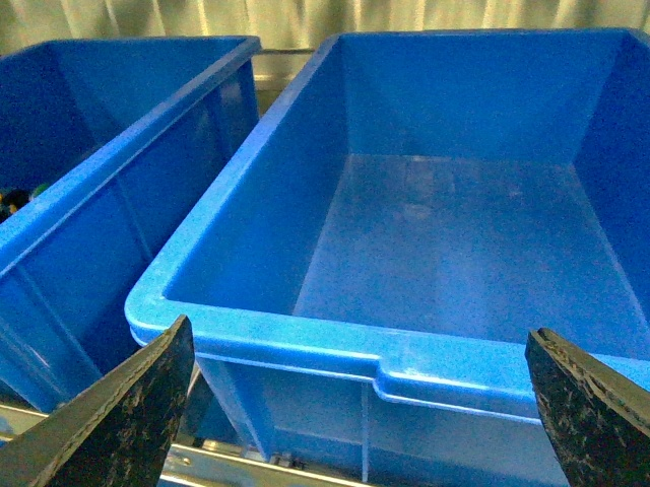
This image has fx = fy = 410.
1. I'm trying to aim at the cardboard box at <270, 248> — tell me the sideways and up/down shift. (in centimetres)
no cardboard box in view
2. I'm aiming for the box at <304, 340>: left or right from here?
left
